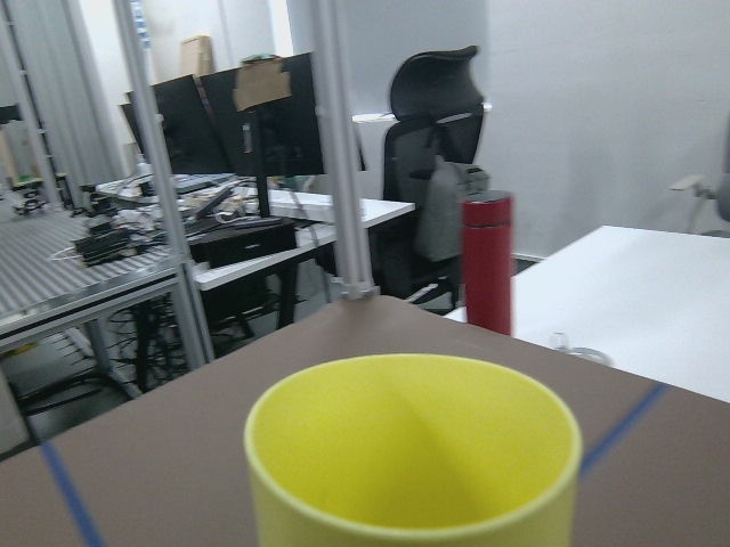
estimated depth of the spot at (148,511):
39.7 centimeters.
the spot at (45,507) distance to camera:
41.8 centimeters.
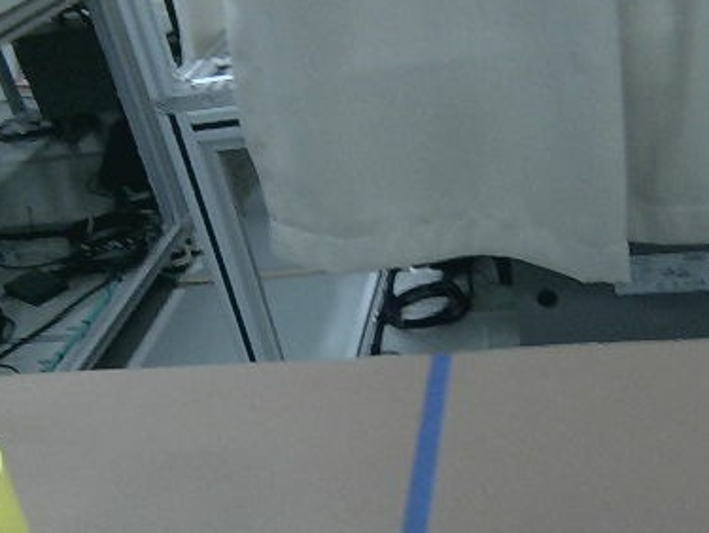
estimated depth of the spot at (411,511):
35.6 centimeters.
the spot at (658,522) distance to camera:
32.4 centimeters.
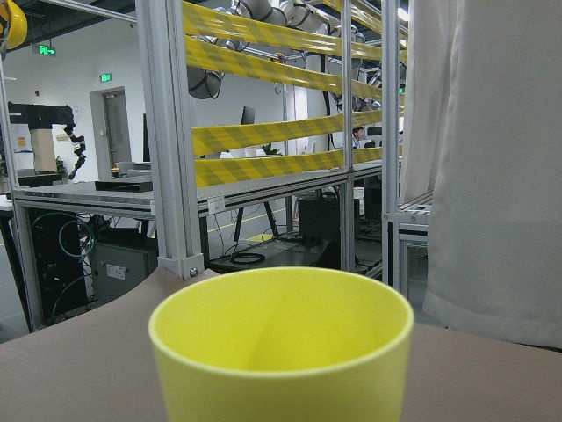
estimated depth of the spot at (338,79):
214.4 centimeters.
the spot at (254,63) distance to camera:
154.8 centimeters.
